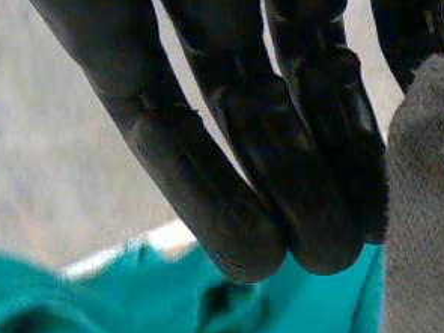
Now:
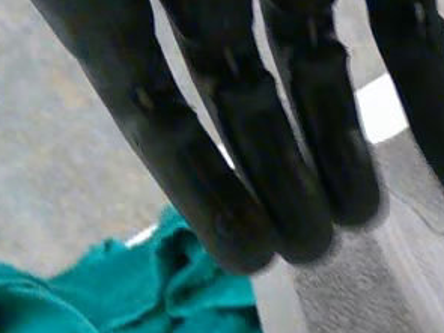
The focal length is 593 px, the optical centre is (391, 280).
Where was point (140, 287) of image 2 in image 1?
[174, 316]
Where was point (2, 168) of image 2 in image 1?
[48, 136]
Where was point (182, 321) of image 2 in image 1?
out of view
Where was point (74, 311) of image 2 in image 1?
out of view
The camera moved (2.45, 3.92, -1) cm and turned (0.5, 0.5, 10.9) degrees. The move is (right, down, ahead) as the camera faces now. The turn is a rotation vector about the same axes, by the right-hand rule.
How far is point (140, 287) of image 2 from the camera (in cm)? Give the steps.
Same point in image 1: (174, 316)
Lens distortion: small
Without the rotation = (174, 316) rotated by (-0.5, -0.5, -10.9) degrees = (179, 362)
Shift in y = 362 - 287 = 75 px
Pixels from centre = 362 - 280 = 82 px
Depth = (focal length * move down - pixels from centre * move ahead) / shift = (593 * 3.92 - 82 * (-1)) / 75 = (2324.56 - (-82)) / 75 = 2406.56 / 75 = 32.1 cm
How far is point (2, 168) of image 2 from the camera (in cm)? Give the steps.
Same point in image 1: (48, 136)
Lens distortion: too large to triangulate
Depth ≈ 54.7 cm
